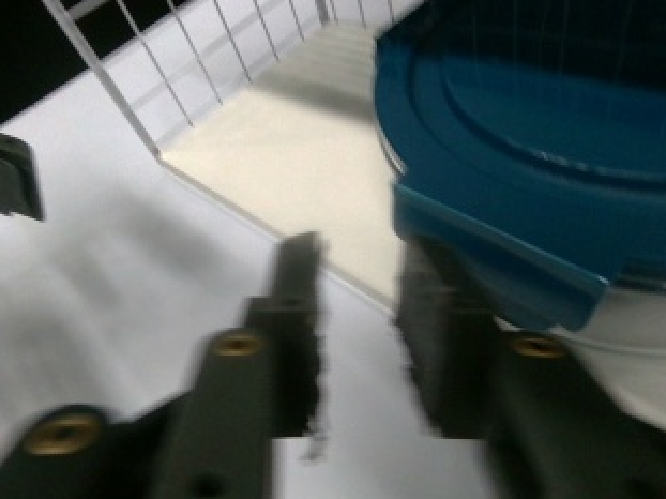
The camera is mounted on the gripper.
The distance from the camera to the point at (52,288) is 24.1 cm.
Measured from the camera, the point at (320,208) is 21.1 cm away.
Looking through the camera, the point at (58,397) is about 19.6 cm away.
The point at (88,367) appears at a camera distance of 20.2 cm.
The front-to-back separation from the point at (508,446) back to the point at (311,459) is 9.3 cm.
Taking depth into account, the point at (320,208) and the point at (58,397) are 14.1 cm apart.
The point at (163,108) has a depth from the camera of 33.3 cm.
